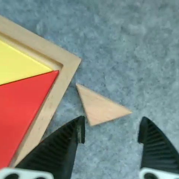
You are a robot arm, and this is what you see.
[INFO] distance from camera to the grey carpet near (152, 44) (inches): 4.8
[INFO] Euclidean the grey carpet near (152, 44)–the point at (163, 25) (inches): 0.6
[INFO] viewer distance to the plain wooden triangle near (99, 106) (inches): 4.9
[INFO] camera depth of the point at (172, 110) (inches): 5.2
[INFO] depth to the point at (163, 25) (inches): 4.7
[INFO] depth to the yellow triangle near (2, 63) (inches): 4.7
